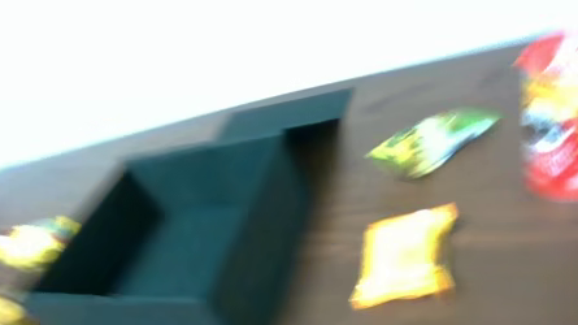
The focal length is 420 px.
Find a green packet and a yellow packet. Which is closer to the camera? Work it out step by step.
Green packet: at (414, 151), depth ≈ 37.4 cm
Yellow packet: at (403, 273), depth ≈ 29.3 cm
Compare the depths: 29.3 < 37.4
Answer: yellow packet
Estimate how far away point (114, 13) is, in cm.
65.4
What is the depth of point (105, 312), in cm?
30.8
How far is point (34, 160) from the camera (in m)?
0.860
